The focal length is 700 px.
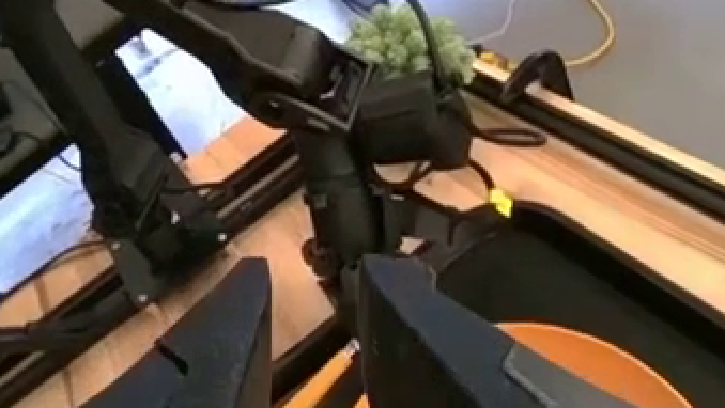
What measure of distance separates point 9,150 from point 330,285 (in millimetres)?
636

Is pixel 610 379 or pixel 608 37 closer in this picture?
pixel 610 379

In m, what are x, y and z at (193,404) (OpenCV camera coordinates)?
(-0.015, 0.018, 0.060)

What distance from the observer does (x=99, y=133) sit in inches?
23.66

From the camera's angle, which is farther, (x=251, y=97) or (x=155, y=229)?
(x=155, y=229)

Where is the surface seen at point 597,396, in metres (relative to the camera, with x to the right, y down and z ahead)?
(0.021, 0.018, 0.069)

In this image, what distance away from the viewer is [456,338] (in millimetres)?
80

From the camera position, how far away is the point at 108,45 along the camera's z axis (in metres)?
0.97

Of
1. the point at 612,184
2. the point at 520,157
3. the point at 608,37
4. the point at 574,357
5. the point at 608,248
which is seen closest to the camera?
the point at 574,357

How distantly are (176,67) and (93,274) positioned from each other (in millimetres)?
2174

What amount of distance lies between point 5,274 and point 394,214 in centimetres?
214.4

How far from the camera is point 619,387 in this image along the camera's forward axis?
19.76 inches

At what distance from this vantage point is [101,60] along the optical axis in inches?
38.50

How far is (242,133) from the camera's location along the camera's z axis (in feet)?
2.92

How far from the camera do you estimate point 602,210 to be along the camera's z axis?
62.8 cm

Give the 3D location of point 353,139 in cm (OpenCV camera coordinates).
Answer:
(-0.8, -4.8, 52.3)

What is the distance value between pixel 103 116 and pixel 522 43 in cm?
182.1

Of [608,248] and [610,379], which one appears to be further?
[608,248]

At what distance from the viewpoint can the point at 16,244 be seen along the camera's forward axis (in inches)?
93.50

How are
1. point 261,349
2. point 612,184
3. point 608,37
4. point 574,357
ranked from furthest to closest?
1. point 608,37
2. point 612,184
3. point 574,357
4. point 261,349

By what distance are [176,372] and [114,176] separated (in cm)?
60.4

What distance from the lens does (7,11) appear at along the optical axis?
0.49m

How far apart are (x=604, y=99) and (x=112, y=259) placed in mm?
1533
